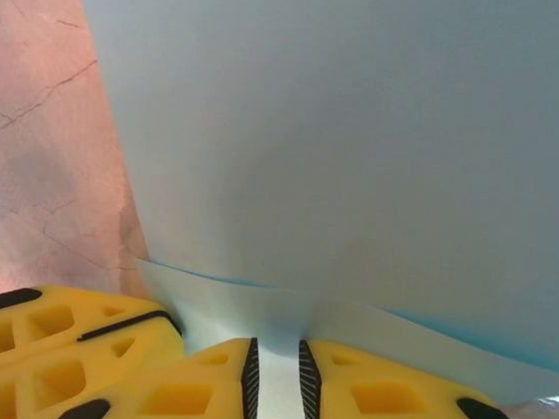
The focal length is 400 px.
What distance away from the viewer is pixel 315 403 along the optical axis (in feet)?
0.253

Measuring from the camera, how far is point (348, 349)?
8.1 cm

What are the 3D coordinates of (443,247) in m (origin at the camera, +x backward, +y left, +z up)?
(-0.064, -0.027, -0.006)

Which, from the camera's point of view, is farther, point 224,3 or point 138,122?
point 138,122

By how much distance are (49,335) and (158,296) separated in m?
0.030

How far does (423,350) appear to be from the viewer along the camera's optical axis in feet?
0.235

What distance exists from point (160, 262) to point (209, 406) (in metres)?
0.052

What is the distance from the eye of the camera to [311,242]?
0.077 meters

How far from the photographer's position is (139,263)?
4.35 inches

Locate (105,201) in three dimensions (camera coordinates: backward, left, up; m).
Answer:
(-0.106, 0.047, 0.002)

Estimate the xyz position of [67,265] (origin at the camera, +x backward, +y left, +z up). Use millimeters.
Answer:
(-134, 73, -19)

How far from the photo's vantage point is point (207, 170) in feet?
0.269

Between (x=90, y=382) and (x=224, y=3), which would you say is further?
(x=90, y=382)

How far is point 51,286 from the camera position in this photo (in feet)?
0.360

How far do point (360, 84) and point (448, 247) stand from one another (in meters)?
0.029

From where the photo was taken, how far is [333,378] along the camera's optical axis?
0.226ft

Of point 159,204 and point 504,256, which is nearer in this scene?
point 504,256

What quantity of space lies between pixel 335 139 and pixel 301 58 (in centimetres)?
1.4

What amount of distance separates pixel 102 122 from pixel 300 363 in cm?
7.2

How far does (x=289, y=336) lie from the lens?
9.2cm

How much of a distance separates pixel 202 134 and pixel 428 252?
1.87 inches
